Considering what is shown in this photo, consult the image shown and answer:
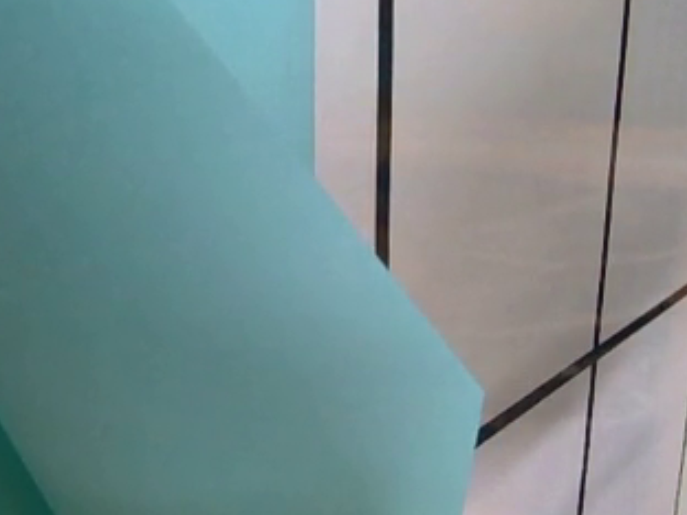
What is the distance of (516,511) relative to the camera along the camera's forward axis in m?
0.199

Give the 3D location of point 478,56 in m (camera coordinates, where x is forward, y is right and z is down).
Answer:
(0.154, 0.022, -0.034)

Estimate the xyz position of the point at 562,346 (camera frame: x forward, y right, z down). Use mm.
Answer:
(207, 49, 21)

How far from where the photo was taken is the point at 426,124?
0.143 meters

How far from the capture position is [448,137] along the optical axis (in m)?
0.149

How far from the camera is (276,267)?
0.077 m

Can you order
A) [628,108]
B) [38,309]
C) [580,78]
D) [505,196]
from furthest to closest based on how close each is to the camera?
[628,108] → [580,78] → [505,196] → [38,309]

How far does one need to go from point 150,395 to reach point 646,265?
7.96 inches

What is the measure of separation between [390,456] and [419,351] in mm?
11

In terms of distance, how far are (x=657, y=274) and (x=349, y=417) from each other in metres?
0.198

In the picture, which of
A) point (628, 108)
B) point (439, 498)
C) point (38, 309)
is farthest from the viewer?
point (628, 108)

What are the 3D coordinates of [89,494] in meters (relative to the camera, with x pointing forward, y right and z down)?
(0.079, -0.024, 0.022)

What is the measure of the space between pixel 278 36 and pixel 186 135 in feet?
0.138

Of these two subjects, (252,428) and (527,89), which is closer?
(252,428)

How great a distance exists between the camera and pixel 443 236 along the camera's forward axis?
15.3 cm

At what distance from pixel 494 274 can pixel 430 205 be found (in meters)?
0.030

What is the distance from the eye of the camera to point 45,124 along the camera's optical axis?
0.218ft

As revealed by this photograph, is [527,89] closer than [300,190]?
No

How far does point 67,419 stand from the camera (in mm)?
75

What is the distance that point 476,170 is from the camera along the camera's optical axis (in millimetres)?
159

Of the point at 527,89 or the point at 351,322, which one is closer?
the point at 351,322

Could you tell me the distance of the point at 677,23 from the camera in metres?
0.240
